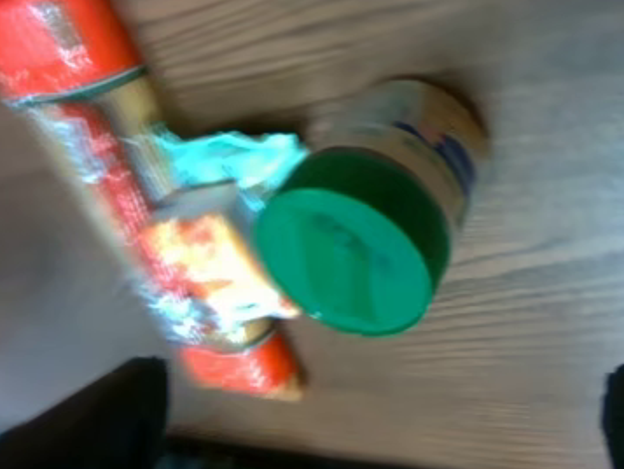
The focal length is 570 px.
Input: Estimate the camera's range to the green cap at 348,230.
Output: The camera depth at the green cap at 348,230 is 7 inches.
